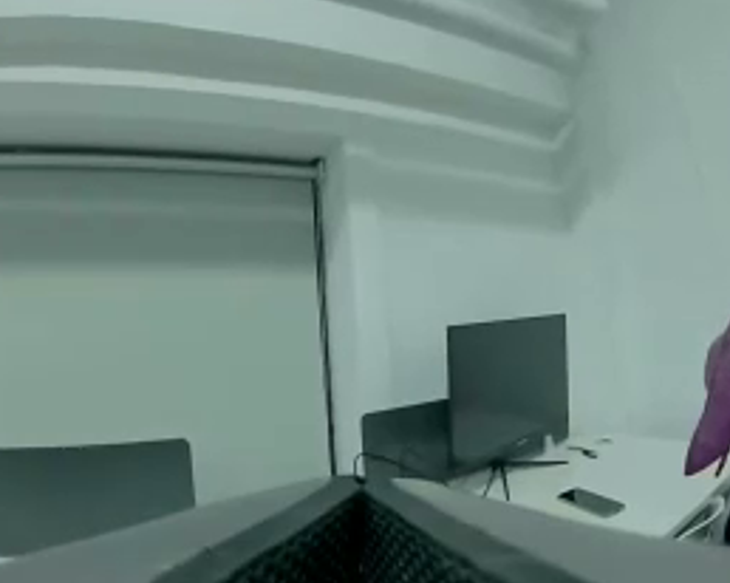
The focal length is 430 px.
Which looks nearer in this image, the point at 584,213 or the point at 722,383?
the point at 722,383

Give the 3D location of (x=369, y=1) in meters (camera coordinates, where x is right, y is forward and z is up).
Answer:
(0.012, 0.928, 0.722)

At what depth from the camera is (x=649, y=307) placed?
142.3cm

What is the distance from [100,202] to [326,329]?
0.783m

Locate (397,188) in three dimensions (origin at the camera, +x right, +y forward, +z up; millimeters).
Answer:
(103, 1312, 326)

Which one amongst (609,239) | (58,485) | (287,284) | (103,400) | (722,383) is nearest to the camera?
(722,383)

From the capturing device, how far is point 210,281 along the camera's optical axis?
1212mm

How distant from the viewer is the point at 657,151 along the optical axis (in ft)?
4.495

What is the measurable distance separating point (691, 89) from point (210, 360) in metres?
1.883

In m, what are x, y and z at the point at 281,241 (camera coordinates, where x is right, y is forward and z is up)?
(-0.264, 1.323, 0.156)

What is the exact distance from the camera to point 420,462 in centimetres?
112.4

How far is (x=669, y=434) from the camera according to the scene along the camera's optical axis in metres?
1.327

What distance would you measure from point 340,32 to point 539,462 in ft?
4.772

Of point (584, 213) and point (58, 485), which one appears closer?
point (58, 485)

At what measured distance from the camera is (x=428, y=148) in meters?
1.392

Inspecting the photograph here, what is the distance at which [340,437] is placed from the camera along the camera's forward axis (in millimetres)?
1261

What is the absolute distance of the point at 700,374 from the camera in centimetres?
124.6

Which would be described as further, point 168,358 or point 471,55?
point 471,55

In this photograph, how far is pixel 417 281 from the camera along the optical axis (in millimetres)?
1297

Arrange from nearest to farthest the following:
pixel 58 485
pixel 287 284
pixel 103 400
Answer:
pixel 58 485 → pixel 103 400 → pixel 287 284

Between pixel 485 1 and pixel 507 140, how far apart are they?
595mm

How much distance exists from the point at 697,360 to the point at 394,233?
45.11 inches

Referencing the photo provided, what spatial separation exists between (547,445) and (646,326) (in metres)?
0.590
